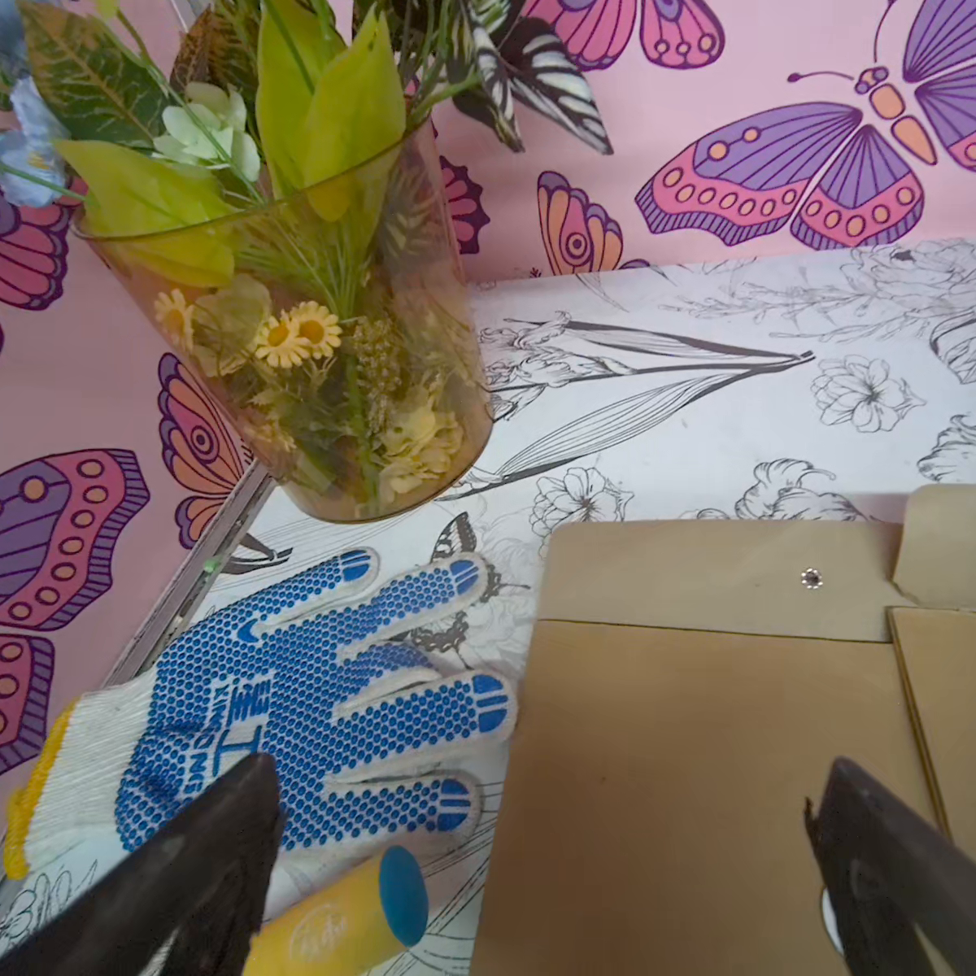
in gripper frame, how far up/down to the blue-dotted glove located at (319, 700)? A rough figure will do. The up/down move of the end effector in its own frame that lines it up with the blue-dotted glove located at (319, 700) is 10 cm down.
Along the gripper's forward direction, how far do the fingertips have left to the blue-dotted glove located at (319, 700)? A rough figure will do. The remaining forward travel before the fingers are even with the blue-dotted glove located at (319, 700) is 11 cm.
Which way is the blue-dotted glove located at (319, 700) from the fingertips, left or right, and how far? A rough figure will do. Relative to the jaws, the side-to-side position of the blue-dotted glove located at (319, 700) is 10 cm to the left.
